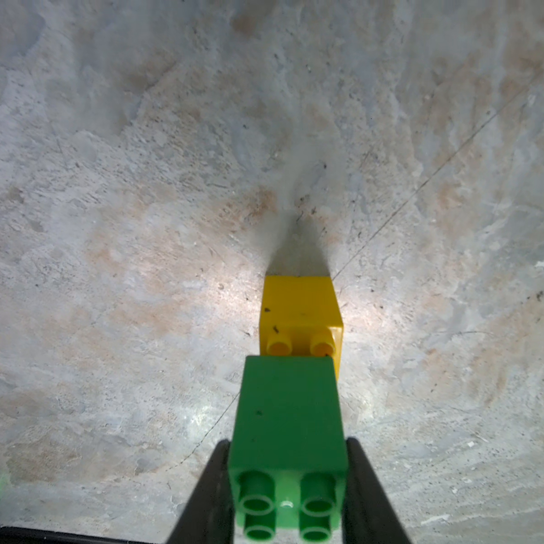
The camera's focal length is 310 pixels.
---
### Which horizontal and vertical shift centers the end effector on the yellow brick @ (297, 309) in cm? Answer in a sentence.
The gripper is lined up with the yellow brick @ (297, 309) once it moves 0.4 centimetres to the right and 1.9 centimetres up.

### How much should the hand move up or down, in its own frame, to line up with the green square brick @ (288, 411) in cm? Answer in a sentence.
Measured in the wrist cam image, the green square brick @ (288, 411)'s vertical distance from the end effector's aim line is 1.3 centimetres up.

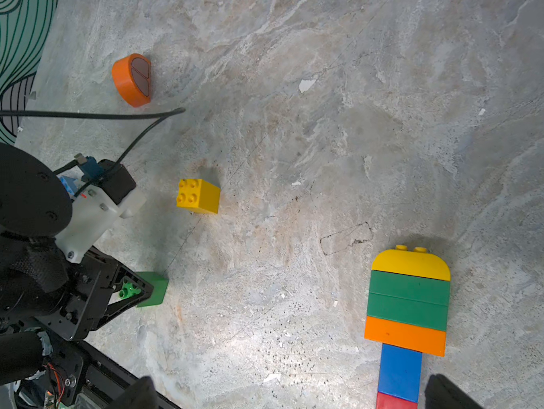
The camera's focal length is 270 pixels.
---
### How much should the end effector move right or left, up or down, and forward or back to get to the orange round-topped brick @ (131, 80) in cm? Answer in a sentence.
Seen from the gripper's frame, the fingertips reach the orange round-topped brick @ (131, 80) by moving 22.4 centimetres to the left, 10.2 centimetres up and 37.3 centimetres forward.

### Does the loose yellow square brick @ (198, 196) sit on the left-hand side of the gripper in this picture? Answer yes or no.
yes

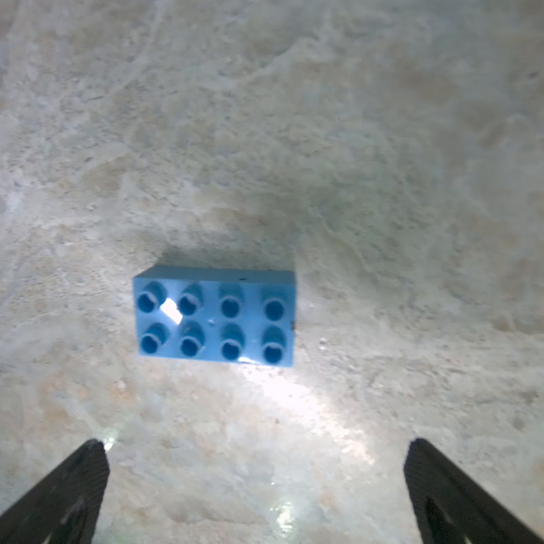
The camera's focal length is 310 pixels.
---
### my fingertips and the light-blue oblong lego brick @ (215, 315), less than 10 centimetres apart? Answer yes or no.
yes

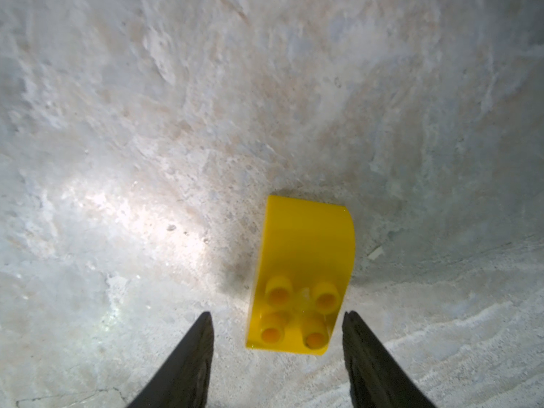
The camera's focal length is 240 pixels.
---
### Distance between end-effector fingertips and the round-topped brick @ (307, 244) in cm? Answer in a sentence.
The Euclidean distance from the gripper fingertips to the round-topped brick @ (307, 244) is 3.7 centimetres.

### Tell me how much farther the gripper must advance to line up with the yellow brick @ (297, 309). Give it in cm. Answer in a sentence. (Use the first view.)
Measured along the approach axis, the fingertips are short of the yellow brick @ (297, 309) by 4.6 centimetres.

